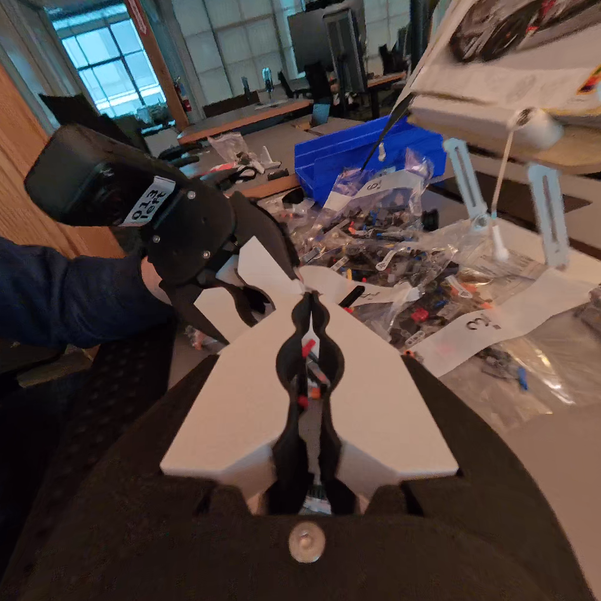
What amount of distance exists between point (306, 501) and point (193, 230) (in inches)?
7.97

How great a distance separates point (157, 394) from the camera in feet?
1.073

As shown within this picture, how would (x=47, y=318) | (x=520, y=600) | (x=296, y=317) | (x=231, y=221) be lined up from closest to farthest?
(x=520, y=600) < (x=296, y=317) < (x=231, y=221) < (x=47, y=318)

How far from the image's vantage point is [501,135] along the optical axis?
0.241 m

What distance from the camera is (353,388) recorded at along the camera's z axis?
0.266 feet

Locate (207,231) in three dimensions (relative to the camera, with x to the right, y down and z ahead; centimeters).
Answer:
(-6.2, -4.4, 21.7)

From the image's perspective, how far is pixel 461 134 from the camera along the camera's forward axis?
0.306 metres

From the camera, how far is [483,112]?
0.249 m

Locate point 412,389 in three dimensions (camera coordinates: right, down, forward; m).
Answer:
(0.030, 0.024, 0.080)

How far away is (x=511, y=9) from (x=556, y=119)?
0.136 meters

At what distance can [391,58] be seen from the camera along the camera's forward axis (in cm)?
500.2

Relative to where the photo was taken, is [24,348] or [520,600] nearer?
[520,600]

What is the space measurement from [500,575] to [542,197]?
31.6 cm

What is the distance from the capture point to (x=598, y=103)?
17.7 centimetres

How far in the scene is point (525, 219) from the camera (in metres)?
0.451

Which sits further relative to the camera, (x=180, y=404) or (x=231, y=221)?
(x=231, y=221)

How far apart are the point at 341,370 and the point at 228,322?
0.447ft

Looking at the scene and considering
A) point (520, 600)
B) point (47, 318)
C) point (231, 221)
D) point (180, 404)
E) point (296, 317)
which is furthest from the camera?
point (47, 318)

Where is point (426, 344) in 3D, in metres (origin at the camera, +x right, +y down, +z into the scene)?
(0.121, 0.044, 0.294)

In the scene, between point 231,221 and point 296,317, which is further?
point 231,221

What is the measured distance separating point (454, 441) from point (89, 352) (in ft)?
2.661

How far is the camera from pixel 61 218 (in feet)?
0.497

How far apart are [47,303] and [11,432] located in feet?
0.721
